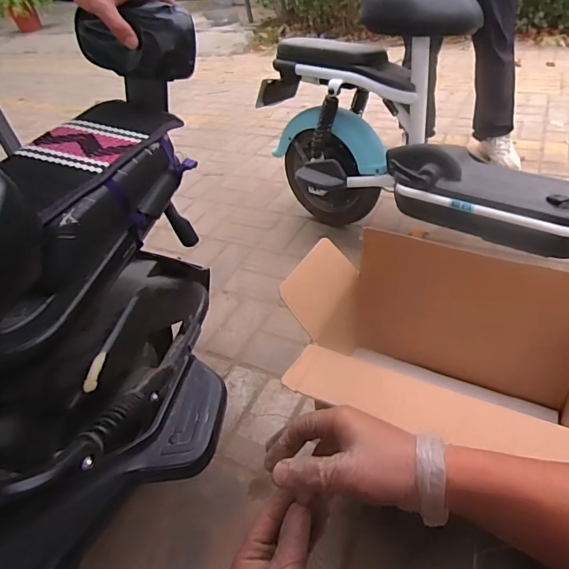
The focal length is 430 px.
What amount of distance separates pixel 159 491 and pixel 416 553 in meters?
0.442

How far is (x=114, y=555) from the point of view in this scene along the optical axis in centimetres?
81.5

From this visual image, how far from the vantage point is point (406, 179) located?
40.56 inches

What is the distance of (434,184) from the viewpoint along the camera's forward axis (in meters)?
0.993

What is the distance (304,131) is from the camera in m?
1.279

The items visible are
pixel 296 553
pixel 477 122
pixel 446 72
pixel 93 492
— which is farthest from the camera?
pixel 446 72

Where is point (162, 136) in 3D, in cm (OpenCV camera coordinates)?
(-17.4, -21.7, 62.6)

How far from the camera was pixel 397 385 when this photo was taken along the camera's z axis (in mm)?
563

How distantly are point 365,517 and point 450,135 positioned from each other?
5.080 ft

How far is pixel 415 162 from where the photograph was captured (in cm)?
103.0

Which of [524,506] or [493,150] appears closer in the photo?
[524,506]

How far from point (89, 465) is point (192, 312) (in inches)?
13.61

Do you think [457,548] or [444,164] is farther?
[444,164]

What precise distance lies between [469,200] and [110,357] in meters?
0.792

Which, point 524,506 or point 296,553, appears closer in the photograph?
point 524,506

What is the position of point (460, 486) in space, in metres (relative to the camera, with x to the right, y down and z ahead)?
(0.126, 0.140, 0.314)

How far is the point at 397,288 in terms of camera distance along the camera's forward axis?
0.792m

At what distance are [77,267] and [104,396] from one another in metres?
0.214

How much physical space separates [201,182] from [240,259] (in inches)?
21.72

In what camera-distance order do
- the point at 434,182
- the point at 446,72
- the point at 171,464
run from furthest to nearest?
the point at 446,72
the point at 434,182
the point at 171,464

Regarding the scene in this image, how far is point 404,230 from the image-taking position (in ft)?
4.364

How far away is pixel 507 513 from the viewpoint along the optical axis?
11.97 inches

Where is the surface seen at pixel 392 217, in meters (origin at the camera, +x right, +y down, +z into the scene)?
(0.351, -0.222, 1.342)
